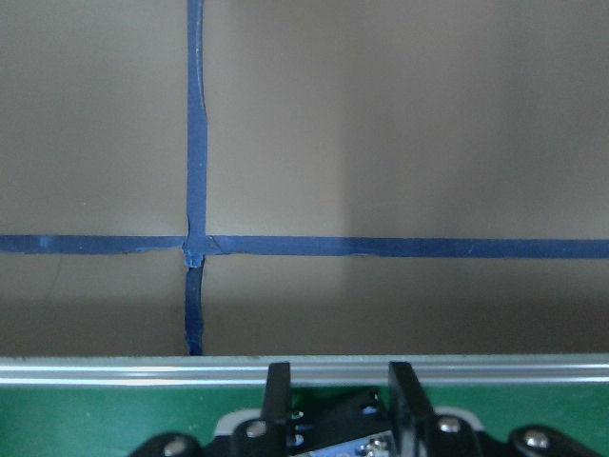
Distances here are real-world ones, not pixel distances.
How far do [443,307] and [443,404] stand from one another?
0.073 m

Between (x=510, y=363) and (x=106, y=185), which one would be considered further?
(x=106, y=185)

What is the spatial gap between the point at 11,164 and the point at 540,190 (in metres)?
0.275

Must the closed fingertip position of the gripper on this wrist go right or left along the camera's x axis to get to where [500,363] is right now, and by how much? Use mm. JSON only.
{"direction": "right", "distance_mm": 65}

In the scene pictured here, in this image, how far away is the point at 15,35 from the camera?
223 mm

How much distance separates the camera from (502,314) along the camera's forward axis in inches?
9.27

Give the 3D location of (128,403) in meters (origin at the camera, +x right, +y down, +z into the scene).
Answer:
(-0.067, 0.066, 0.167)

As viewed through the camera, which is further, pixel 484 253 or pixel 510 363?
pixel 484 253

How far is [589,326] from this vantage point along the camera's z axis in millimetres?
236

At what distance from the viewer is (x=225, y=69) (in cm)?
22.6

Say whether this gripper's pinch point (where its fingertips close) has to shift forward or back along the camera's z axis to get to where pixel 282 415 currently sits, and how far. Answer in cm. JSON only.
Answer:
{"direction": "back", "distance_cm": 3.9}

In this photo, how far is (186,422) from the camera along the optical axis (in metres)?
0.169

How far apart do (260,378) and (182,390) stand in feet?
0.097

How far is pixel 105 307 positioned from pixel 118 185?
0.065m

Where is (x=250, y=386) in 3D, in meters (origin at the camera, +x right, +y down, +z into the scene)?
(-0.021, 0.060, 0.168)

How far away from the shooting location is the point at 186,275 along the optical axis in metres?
0.233

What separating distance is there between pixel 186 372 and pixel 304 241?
91 mm

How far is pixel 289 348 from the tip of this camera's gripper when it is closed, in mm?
78

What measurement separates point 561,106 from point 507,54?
1.53 inches

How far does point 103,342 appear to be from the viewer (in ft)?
0.770

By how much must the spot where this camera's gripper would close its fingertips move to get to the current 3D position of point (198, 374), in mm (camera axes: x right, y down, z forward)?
(-53, -2, 9)

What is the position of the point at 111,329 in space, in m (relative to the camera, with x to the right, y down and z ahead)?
(-0.103, 0.054, 0.234)

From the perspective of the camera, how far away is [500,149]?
0.753 feet

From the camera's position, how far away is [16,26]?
0.223 meters
